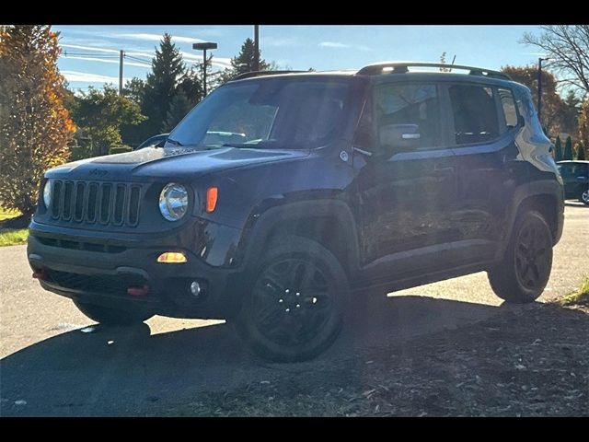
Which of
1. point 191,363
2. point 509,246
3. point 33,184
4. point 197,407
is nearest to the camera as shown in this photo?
point 197,407

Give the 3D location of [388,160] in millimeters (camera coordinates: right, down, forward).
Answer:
(713, -456, 5062)

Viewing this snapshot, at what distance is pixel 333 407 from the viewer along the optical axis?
12.3 feet

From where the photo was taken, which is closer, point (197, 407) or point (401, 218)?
point (197, 407)

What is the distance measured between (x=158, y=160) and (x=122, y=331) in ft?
5.71

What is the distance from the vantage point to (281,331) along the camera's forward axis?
4.51 m

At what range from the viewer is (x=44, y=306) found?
6387 millimetres

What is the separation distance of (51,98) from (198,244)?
40.7ft

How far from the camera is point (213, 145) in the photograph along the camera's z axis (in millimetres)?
5254

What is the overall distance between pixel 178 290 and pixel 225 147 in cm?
136

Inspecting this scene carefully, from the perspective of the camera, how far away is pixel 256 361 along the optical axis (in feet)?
15.3

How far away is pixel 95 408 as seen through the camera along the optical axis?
3.84 meters

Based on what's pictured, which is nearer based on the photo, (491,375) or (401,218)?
(491,375)

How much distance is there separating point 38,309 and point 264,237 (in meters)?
3.00

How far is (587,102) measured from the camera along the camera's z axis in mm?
37719

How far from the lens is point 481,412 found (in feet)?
11.9

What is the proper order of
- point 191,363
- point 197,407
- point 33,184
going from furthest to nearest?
point 33,184
point 191,363
point 197,407

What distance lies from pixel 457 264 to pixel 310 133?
176 cm

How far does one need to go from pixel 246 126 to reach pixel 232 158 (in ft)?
2.79

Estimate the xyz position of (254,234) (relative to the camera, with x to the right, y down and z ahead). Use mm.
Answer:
(-254, 85, 4254)

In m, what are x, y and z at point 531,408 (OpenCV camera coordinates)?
(1.30, 1.03, 3.68)

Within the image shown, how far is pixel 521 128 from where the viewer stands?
646 centimetres

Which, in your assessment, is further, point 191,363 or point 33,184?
point 33,184
